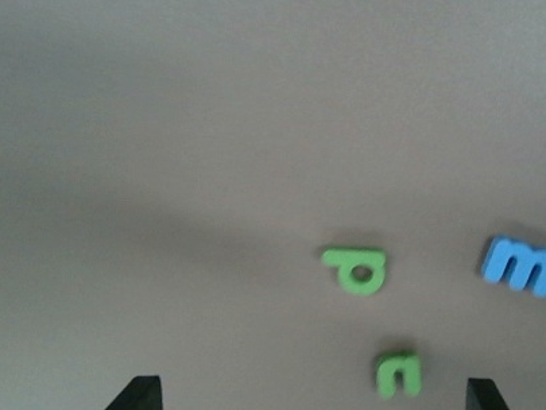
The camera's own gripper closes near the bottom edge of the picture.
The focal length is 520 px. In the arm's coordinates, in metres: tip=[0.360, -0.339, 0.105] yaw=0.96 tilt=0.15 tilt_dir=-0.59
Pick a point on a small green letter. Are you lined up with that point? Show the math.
Small green letter: at (349, 262)
Where the gripper would land: (326, 274)
Error right in the picture ~ 0.012 m
Error up in the picture ~ 0.009 m
Picture right, in the arm's axes = (cos(yaw), sin(yaw)) = (cos(0.96), sin(0.96)) = (0.574, 0.819)
Picture up, in the arm's axes = (-sin(yaw), cos(yaw)) = (-0.819, 0.574)
Move = error right * picture right + error up * picture up = 0.012 * (0.574, 0.819) + 0.009 * (-0.819, 0.574) = (0.000, 0.015) m
Goal = tip + move = (0.360, -0.339) + (0.000, 0.015) = (0.360, -0.324) m
Length of the move = sqrt(0.000**2 + 0.015**2) = 0.015 m
Lined up (within 0.02 m)? 0.015 < 0.02, so yes
